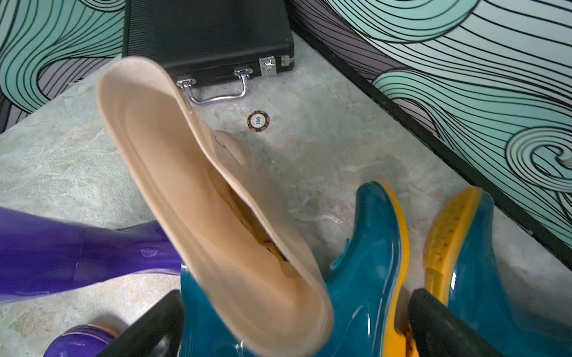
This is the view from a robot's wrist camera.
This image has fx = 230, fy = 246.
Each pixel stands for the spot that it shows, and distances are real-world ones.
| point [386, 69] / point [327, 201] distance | 252 mm |
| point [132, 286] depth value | 350 mm |
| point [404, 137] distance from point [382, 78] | 117 mm |
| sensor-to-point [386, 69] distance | 408 mm |
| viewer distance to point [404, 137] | 404 mm |
